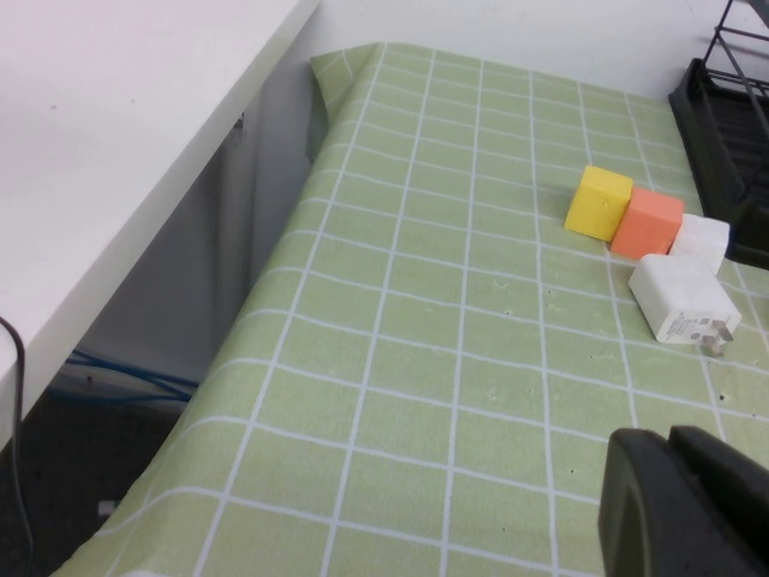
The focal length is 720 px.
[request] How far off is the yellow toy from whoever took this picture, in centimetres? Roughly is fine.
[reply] 49 centimeters
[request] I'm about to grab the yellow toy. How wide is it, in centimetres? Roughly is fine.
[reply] 3 centimeters
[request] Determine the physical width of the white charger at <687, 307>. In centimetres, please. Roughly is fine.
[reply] 5 centimeters
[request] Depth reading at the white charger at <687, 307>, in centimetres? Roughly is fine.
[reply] 42 centimeters
